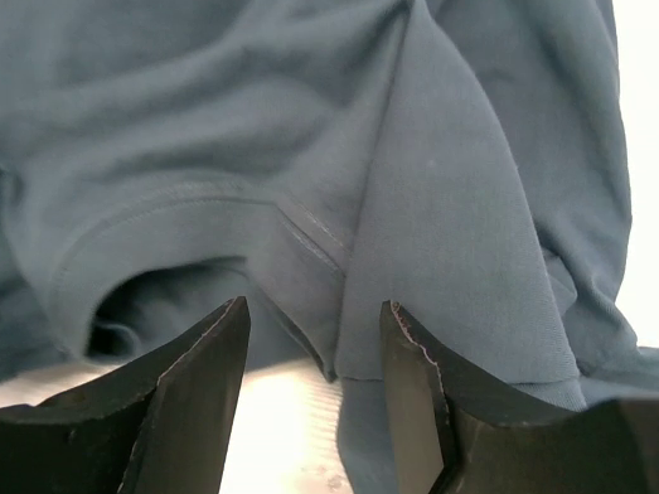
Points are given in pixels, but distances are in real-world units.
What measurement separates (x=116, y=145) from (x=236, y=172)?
0.05 m

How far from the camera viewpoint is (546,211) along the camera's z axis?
7.38 inches

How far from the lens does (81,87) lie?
0.21 metres

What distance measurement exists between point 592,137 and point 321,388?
15.3 cm

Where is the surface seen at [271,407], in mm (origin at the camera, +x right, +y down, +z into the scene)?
(-27, 74, 226)

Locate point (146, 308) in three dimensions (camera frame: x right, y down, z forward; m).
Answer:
(-0.080, 0.027, 0.216)

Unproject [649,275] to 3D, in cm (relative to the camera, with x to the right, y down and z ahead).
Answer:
(13.0, 1.2, 19.7)

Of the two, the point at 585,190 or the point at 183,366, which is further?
the point at 585,190

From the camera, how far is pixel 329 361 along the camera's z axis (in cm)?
18.3

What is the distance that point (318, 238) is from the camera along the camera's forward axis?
0.18 meters

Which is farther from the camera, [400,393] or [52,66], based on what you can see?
[52,66]

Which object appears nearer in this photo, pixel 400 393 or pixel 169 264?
pixel 400 393

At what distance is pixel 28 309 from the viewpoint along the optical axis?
0.22 m

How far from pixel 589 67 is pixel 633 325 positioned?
0.10 m

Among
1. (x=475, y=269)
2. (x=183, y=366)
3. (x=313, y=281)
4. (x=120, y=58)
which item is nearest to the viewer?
(x=183, y=366)

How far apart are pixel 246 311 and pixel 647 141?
175 mm

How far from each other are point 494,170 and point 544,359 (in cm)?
6.0

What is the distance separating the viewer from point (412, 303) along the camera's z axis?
0.16m

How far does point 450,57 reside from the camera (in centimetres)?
16.3

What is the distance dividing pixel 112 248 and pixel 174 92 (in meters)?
0.07

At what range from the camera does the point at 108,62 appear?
212mm

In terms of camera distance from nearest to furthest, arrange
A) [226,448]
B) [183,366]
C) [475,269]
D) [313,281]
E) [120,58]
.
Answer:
1. [183,366]
2. [226,448]
3. [475,269]
4. [313,281]
5. [120,58]

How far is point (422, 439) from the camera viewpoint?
0.292 feet
